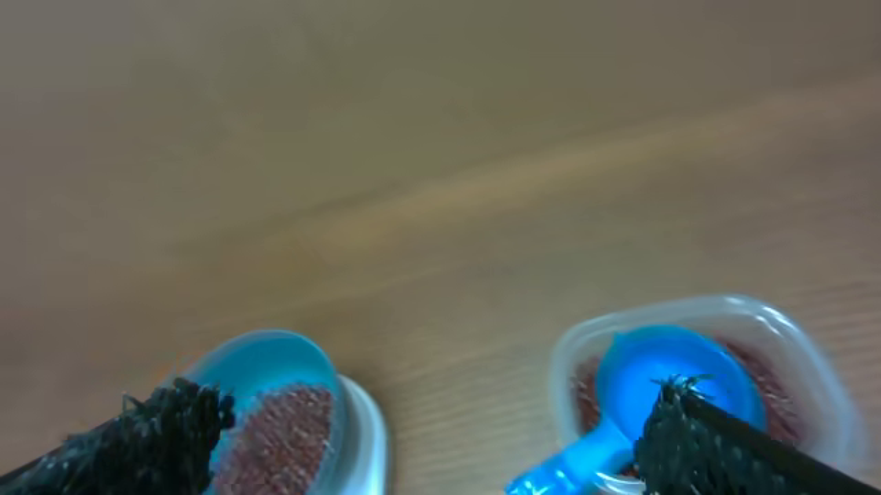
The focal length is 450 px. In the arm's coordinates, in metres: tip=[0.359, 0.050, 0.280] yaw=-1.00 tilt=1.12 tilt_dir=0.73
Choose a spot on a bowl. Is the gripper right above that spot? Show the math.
Bowl: pixel (269, 371)
Spot straight below the gripper: below the image
Error right in the image ≈ -0.233 m
Error up in the image ≈ 0.124 m
Image right, in the arm's axes = (cos(yaw), sin(yaw)) = (cos(-1.00), sin(-1.00)) = (0.540, -0.841)
Image up, in the arm's axes = (-sin(yaw), cos(yaw)) = (0.841, 0.540)
Move = error right × image right + error up × image up = -0.233 × (0.540, -0.841) + 0.124 × (0.841, 0.540) = (-0.022, 0.263) m
Goal = tip + move = (0.359, 0.050) + (-0.022, 0.263) = (0.337, 0.313) m
Length of the move = √((-0.022)² + 0.263²) = 0.264 m
Lined up (within 0.02 m)? 0.264 ≥ 0.02, so no
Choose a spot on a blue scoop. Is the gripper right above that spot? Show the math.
Blue scoop: pixel (661, 373)
Spot straight below the gripper: below the image
Error right in the image ≈ 0.086 m
Error up in the image ≈ 0.089 m
Image right, in the arm's axes = (cos(yaw), sin(yaw)) = (cos(-1.00), sin(-1.00)) = (0.540, -0.841)
Image up, in the arm's axes = (-sin(yaw), cos(yaw)) = (0.841, 0.540)
Move = error right × image right + error up × image up = 0.086 × (0.540, -0.841) + 0.089 × (0.841, 0.540) = (0.121, -0.024) m
Goal = tip + move = (0.359, 0.050) + (0.121, -0.024) = (0.480, 0.026) m
Length of the move = √(0.121² + (-0.024)²) = 0.123 m
Lined up (within 0.02 m)? 0.123 ≥ 0.02, so no
